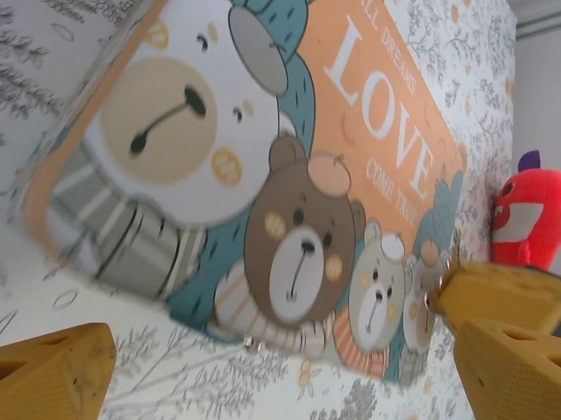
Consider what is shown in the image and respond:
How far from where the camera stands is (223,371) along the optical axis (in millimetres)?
171

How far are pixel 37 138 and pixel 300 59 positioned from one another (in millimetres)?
91

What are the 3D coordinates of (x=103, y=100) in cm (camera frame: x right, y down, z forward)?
(-3.1, -2.0, 6.1)

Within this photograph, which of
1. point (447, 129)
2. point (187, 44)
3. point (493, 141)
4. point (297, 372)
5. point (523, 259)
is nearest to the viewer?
point (187, 44)

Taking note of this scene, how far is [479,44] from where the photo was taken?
451 millimetres

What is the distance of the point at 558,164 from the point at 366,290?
72.2 centimetres

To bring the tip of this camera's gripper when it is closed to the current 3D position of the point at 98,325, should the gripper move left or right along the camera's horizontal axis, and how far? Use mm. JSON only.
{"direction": "left", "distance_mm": 48}

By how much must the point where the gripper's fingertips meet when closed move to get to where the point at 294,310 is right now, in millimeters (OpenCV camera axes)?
(3, -7, 4)

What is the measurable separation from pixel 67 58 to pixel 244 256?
0.099m

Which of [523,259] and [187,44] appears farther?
[523,259]

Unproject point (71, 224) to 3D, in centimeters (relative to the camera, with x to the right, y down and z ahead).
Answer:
(-3.4, 0.2, 5.7)

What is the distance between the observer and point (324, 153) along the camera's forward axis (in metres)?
0.105

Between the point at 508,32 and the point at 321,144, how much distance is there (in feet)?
2.103

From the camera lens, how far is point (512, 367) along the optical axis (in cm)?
7.2

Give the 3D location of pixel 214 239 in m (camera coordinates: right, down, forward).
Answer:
(-0.014, 0.007, 0.078)

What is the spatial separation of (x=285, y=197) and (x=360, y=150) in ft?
0.131

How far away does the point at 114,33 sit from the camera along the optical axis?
0.429 feet

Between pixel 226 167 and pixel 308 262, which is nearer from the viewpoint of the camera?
pixel 226 167

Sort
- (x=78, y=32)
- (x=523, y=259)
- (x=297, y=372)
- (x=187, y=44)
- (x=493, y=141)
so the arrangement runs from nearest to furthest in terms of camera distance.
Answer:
(x=187, y=44), (x=78, y=32), (x=297, y=372), (x=523, y=259), (x=493, y=141)

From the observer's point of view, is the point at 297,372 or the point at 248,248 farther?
the point at 297,372

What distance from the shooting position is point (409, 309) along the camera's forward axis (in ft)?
0.484

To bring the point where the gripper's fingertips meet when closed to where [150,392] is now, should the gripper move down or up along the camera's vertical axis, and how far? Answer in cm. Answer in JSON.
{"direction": "down", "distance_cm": 4.2}

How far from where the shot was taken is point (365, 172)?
0.395ft

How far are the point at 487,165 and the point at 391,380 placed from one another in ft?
1.475

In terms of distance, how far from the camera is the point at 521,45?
0.637 metres

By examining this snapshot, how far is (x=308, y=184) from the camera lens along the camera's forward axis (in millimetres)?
100

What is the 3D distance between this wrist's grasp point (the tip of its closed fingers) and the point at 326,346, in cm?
2.1
